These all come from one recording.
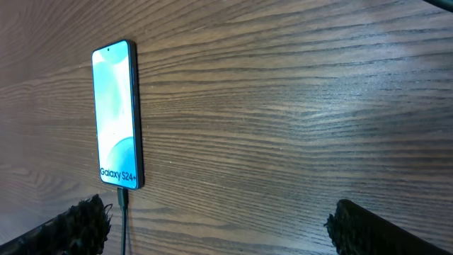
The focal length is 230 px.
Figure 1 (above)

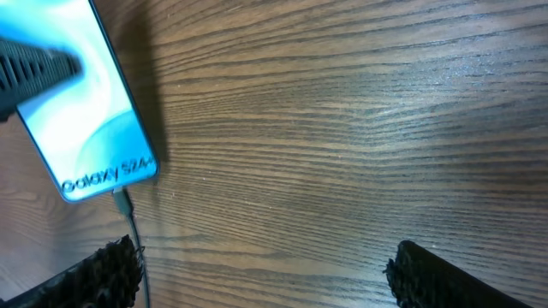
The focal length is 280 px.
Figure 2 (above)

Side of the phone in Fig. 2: left.
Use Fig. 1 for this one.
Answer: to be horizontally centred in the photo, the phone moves right.
